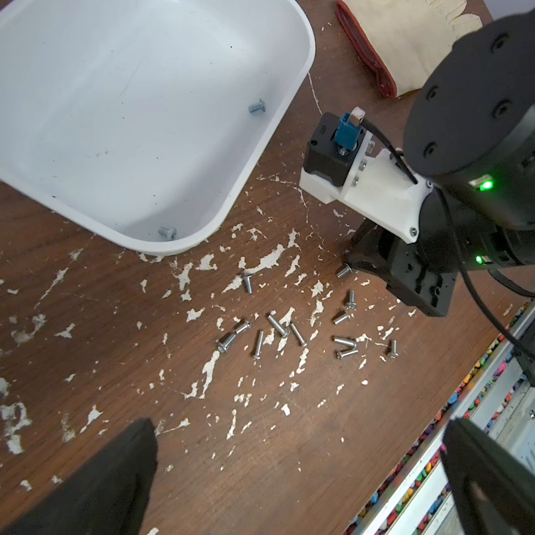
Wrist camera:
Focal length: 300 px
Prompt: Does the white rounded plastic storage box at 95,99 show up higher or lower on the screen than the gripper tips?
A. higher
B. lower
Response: A

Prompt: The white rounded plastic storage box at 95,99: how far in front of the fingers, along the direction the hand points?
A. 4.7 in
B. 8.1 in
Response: B

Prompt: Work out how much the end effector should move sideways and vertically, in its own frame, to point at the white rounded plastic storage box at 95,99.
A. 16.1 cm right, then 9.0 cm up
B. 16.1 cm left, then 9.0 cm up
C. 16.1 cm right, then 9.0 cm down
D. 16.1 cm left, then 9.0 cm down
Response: B

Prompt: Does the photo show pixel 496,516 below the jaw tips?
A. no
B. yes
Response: B

